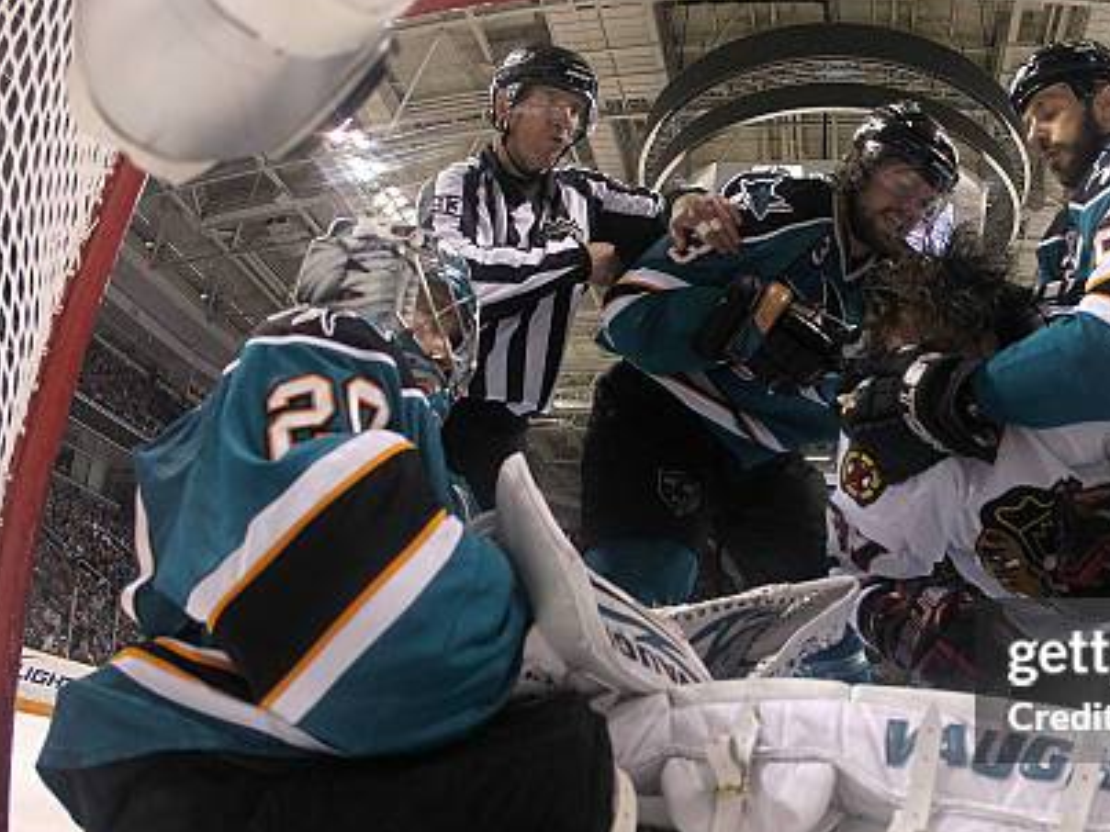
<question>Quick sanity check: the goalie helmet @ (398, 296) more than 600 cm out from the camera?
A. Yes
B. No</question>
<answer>B.</answer>
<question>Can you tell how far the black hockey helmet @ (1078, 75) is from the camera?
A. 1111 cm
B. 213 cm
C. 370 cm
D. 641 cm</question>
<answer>C.</answer>
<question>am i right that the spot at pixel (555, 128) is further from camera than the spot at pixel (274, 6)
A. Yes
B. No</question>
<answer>A.</answer>
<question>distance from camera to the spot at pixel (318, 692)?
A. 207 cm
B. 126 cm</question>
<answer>A.</answer>
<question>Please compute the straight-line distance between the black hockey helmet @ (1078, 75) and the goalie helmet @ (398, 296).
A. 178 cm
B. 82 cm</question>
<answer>A.</answer>
